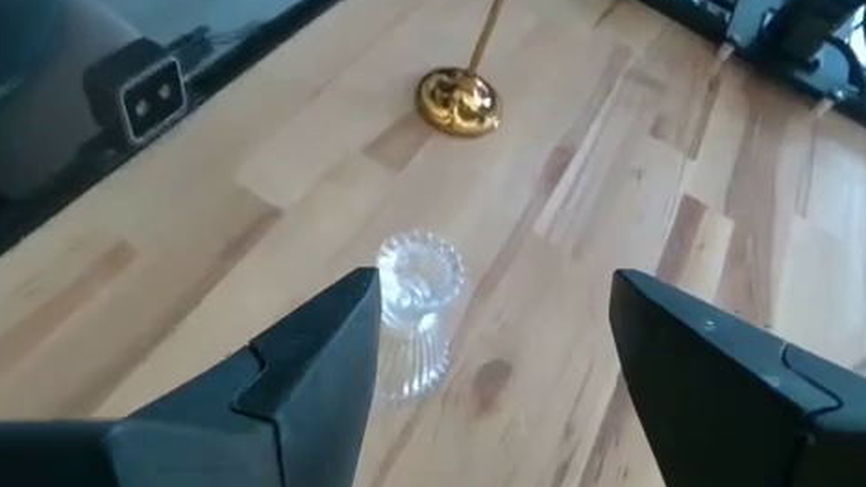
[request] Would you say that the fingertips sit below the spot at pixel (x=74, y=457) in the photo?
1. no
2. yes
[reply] 1. no
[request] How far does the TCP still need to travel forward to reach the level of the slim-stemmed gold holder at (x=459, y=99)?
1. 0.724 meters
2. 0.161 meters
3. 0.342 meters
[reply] 3. 0.342 meters
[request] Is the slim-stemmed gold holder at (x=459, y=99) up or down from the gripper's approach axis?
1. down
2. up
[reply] 1. down
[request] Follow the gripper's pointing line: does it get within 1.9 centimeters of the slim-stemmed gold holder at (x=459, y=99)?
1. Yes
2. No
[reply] 2. No
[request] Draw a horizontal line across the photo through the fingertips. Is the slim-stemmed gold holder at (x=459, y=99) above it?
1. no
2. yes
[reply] 2. yes
